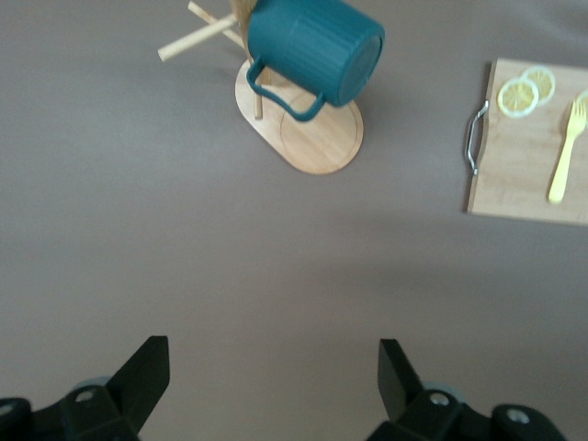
the spot at pixel (x=485, y=299)/the cup at (x=317, y=50) closer to camera: the cup at (x=317, y=50)
camera range to the spot at pixel (x=115, y=25): 529 mm
the spot at pixel (x=568, y=17) distance from lens: 543 mm
closest between the spot at pixel (x=445, y=298) and the spot at pixel (x=153, y=388): the spot at pixel (x=153, y=388)
the cup at (x=317, y=50)–the spot at pixel (x=445, y=298) distance: 477 mm
